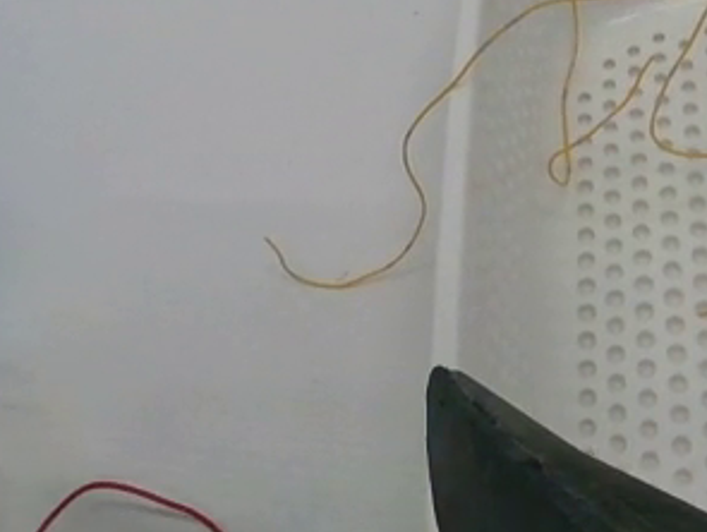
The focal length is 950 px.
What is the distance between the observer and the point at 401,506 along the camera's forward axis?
0.37m

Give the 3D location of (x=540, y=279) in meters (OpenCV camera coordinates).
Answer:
(0.073, 0.005, 0.389)

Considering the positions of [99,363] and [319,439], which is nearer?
[319,439]

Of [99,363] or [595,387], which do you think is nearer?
[595,387]

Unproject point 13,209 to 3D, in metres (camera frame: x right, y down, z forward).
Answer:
(-0.189, -0.031, 0.509)

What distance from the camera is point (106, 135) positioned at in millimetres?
518

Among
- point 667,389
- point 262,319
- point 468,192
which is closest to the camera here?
point 468,192

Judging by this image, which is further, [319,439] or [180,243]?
[180,243]

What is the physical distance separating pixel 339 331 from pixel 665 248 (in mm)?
136

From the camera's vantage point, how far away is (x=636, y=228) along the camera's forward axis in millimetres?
398

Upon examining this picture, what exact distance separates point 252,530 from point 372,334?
0.317ft

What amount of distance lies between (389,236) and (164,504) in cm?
15.5

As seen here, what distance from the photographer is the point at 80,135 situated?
52.4 centimetres

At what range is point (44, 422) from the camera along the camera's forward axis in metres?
0.43

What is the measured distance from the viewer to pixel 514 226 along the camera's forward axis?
379 millimetres

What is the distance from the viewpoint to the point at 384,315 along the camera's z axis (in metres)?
0.41

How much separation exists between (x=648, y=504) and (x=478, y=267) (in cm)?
24.1

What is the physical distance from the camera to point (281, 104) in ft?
1.62

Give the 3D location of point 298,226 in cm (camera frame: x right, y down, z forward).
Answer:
(-2.7, -1.9, 45.1)

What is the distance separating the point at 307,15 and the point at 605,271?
227 millimetres

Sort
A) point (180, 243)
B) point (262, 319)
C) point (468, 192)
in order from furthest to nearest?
point (180, 243), point (262, 319), point (468, 192)

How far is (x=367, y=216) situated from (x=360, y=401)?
91 millimetres

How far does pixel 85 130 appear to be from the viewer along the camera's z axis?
0.52 meters
